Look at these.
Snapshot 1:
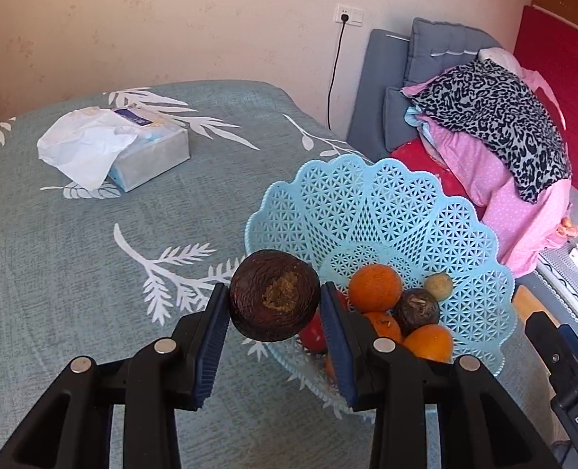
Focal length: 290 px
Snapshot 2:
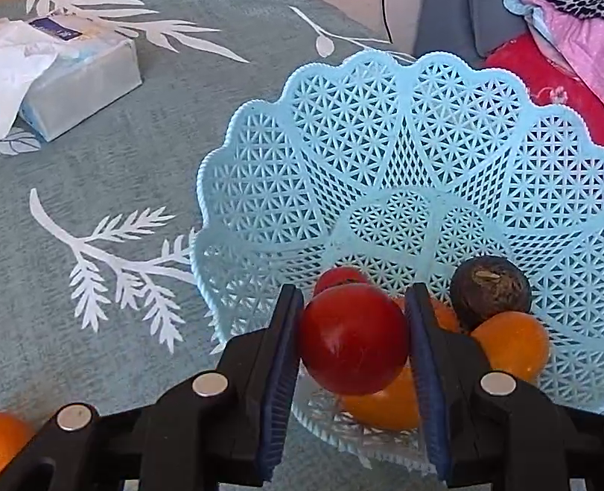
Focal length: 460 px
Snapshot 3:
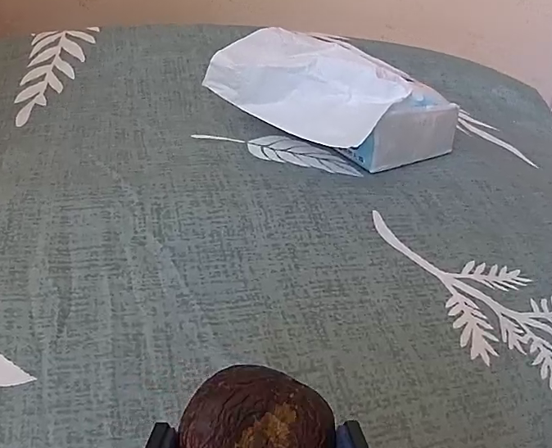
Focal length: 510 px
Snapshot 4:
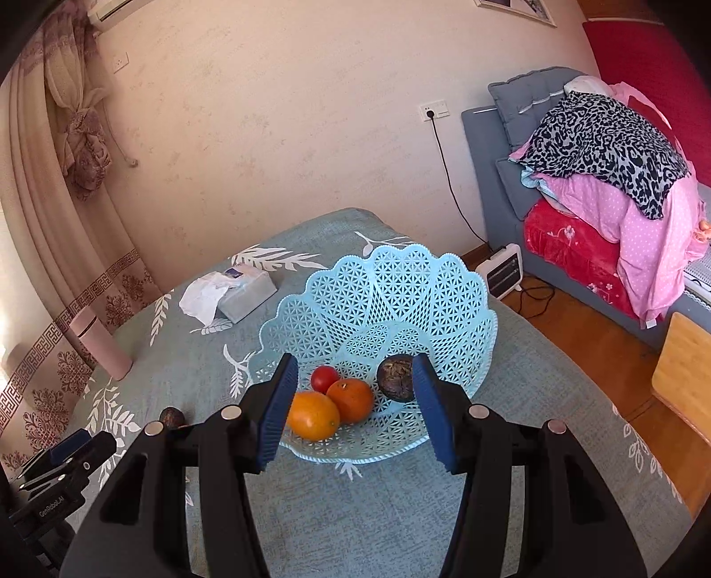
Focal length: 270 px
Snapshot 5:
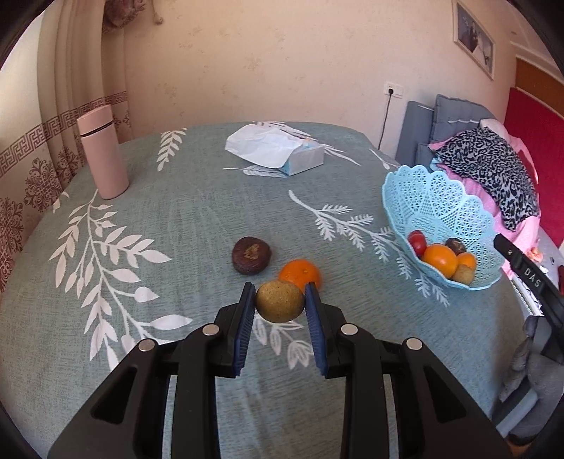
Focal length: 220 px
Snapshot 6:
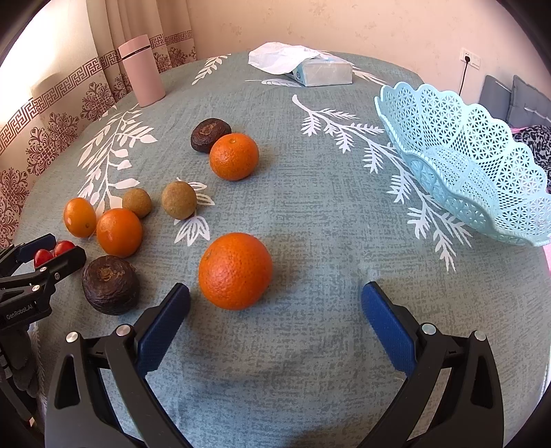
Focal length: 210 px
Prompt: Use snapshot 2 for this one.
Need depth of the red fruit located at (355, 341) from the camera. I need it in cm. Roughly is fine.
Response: The camera is 10cm from the red fruit located at (355, 341).

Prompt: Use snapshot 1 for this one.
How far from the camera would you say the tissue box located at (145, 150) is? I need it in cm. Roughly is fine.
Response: 26cm from the camera.

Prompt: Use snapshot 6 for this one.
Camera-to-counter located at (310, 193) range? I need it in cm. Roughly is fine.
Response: Roughly 15cm from the viewpoint.

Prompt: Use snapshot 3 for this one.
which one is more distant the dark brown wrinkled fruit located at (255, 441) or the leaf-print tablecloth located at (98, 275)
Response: The leaf-print tablecloth is the more distant one.

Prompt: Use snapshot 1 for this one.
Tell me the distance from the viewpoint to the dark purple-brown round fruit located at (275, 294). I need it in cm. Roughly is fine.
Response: Looks like 12cm.

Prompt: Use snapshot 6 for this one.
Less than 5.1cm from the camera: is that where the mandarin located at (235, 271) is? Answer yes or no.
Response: No

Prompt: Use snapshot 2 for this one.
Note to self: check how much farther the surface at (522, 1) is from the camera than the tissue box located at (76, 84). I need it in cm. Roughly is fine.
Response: 83cm.

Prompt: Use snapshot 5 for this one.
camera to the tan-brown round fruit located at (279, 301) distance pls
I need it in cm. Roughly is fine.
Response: Somewhere near 11cm.

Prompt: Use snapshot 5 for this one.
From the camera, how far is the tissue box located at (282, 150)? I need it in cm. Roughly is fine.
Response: 33cm or so.

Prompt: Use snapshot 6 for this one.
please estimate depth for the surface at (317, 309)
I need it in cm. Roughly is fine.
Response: Approximately 10cm.

